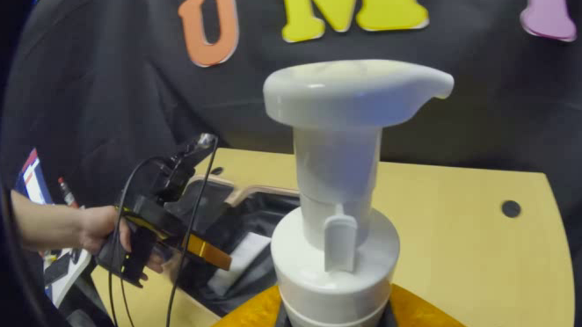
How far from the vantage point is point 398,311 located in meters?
0.098

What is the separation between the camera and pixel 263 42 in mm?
765

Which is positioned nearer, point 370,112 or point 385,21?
point 370,112

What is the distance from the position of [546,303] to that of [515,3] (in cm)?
65.4

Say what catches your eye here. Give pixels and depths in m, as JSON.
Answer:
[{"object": "suitcase", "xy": [235, 223], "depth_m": 0.607}, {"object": "white plastic pump bottle", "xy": [338, 249], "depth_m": 0.078}, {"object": "table", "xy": [474, 249], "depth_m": 0.428}]

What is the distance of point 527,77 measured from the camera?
458 millimetres

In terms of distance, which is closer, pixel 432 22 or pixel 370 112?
pixel 370 112

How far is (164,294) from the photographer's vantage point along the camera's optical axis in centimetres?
50.1

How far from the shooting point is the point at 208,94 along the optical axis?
0.878 m

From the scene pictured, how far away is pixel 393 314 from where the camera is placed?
0.098 metres

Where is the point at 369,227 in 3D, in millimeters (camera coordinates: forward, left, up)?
(90, -26, -24)

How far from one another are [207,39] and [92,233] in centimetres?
70.2

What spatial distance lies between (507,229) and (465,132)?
303mm

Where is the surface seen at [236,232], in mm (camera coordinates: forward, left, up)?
(599, 120, -165)

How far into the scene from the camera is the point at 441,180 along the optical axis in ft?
2.041

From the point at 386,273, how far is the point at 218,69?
2.878 ft

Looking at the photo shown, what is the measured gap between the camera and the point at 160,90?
2.854 ft
